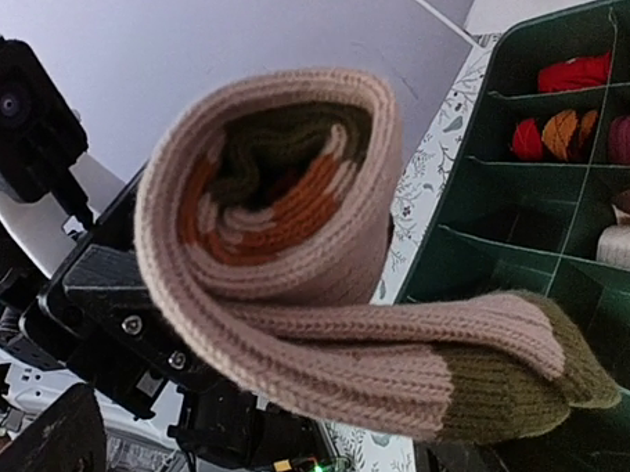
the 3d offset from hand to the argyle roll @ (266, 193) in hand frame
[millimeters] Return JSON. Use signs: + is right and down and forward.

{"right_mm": 1, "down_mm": -49, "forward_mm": 7}

